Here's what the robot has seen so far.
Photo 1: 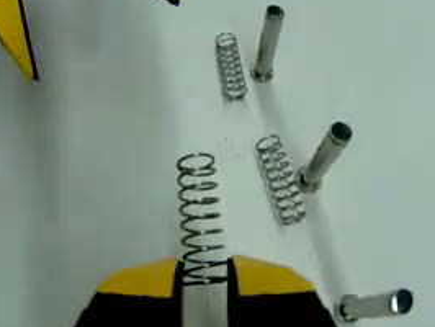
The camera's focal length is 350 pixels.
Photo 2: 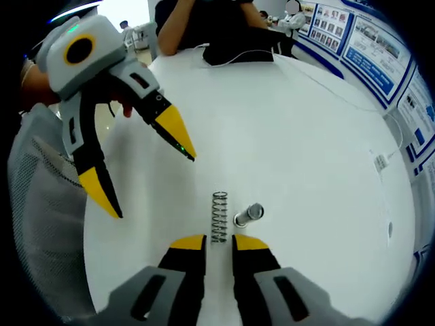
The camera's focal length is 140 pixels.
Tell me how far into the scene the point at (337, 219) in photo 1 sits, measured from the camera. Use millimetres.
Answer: About 196 mm
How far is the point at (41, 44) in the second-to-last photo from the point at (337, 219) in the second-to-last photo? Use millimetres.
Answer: About 253 mm
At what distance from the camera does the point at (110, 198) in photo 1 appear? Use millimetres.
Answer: About 194 mm
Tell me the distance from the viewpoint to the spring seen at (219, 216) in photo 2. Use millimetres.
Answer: About 143 mm
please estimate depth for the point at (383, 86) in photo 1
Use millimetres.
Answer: About 243 mm
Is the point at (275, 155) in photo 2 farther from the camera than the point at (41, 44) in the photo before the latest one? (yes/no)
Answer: No
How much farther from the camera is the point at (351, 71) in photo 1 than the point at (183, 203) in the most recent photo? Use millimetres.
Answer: 99 mm
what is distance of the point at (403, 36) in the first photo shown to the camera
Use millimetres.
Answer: About 271 mm
